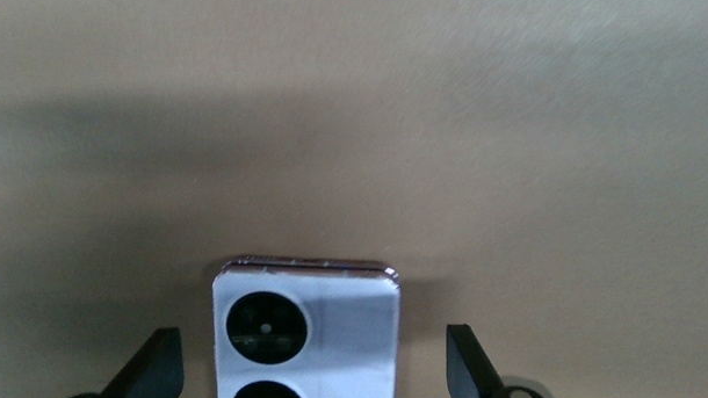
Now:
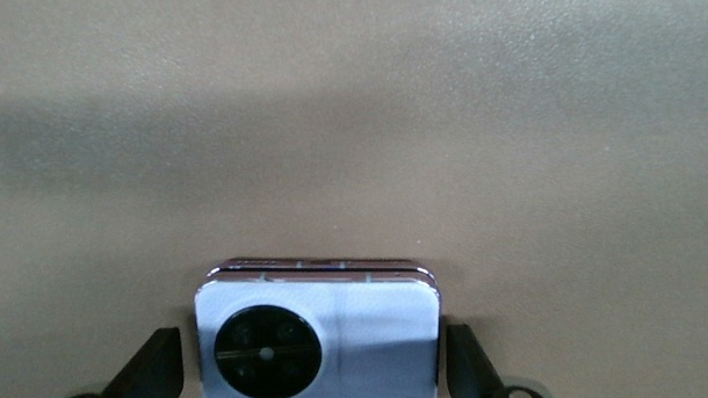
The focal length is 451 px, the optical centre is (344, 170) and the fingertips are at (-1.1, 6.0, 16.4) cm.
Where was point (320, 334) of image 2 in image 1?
[306, 315]
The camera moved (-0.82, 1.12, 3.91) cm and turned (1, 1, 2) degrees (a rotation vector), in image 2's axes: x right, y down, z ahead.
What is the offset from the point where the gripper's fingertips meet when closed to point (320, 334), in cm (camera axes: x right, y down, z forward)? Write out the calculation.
Same point in image 1: (306, 315)
Lens distortion: small
Without the rotation = (306, 315) rotated by (-1, -1, -2) degrees = (303, 325)
Shift in x = 303 - 320 = -17 px
Pixels from centre = 303 - 344 = -41 px
Depth = (focal length * move right - pixels from centre * move ahead) / shift = (451 * (-0.82) - (-41) * 3.91) / (-17) = (-369.82 - (-160.31)) / (-17) = -209.51 / (-17) = 12.3 cm
Right of the camera = (x - centre x) * depth / focal length = (320 - 344) * 12.3 / 451 = -0.7 cm
Down from the camera = (y - centre y) * depth / focal length = (334 - 170) * 12.3 / 451 = 4.5 cm
Offset = (right, down, depth) - fingertips = (-0.7, 4.5, 12.3) - (-1.1, 6.0, 16.4) = (0.4, -1.5, -4.1) cm
Would closing now pinch that exact spot? no
